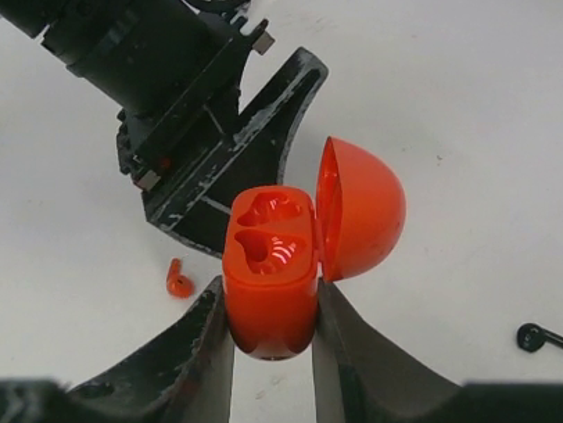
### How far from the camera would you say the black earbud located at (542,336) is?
0.308m

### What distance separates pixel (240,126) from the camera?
0.231m

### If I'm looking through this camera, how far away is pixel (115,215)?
0.402m

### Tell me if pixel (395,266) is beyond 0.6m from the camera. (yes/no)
no

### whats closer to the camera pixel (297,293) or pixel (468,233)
pixel (297,293)

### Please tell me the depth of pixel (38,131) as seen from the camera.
0.476m

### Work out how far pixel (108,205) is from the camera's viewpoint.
0.409m

